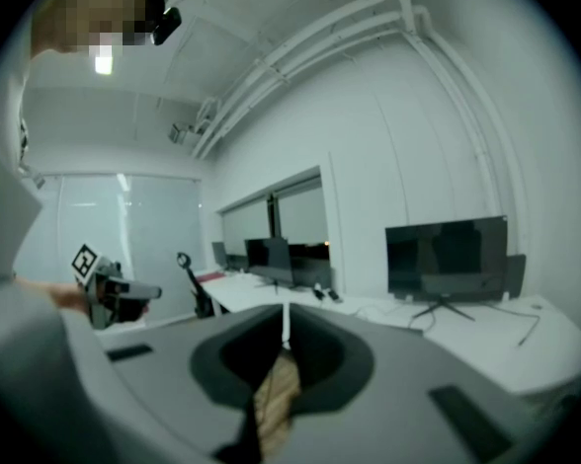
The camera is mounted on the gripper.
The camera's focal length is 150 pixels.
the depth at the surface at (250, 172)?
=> Somewhere near 5.9 ft.
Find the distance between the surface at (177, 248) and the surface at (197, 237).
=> 1.3 ft
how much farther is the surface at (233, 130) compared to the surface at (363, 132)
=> Looks like 3.8 ft.
